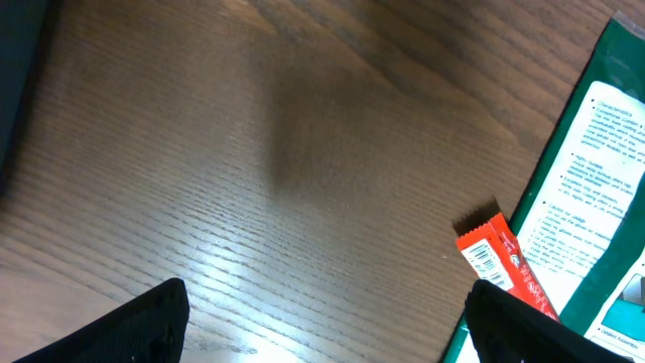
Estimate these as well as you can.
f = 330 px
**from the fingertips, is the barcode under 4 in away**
No

